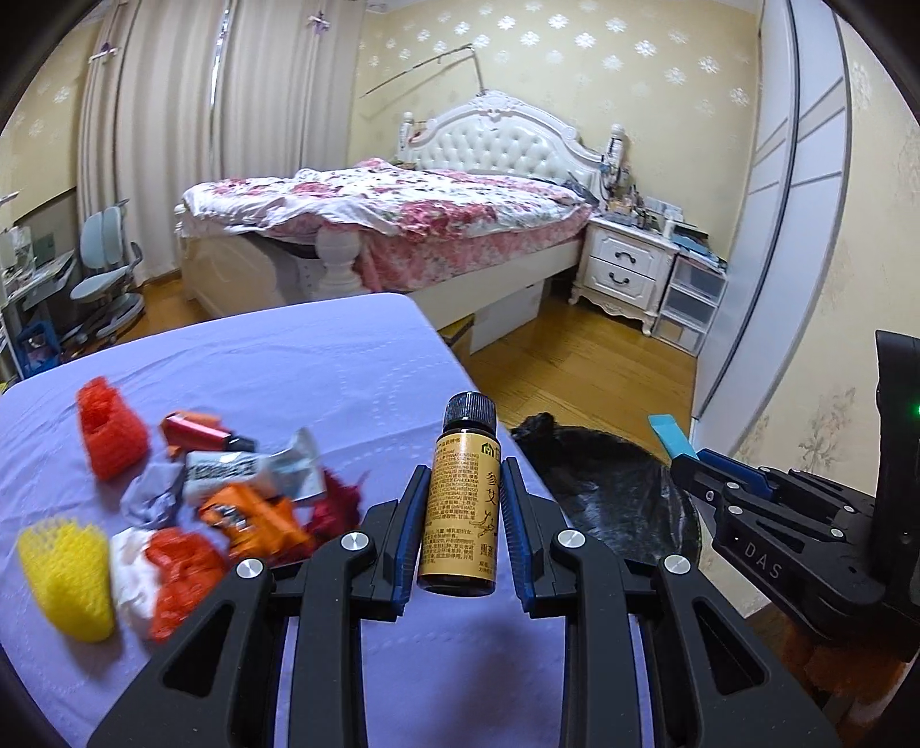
- How wide do my fingers need to spread to hold the small brown bottle?
- about 2.1 centimeters
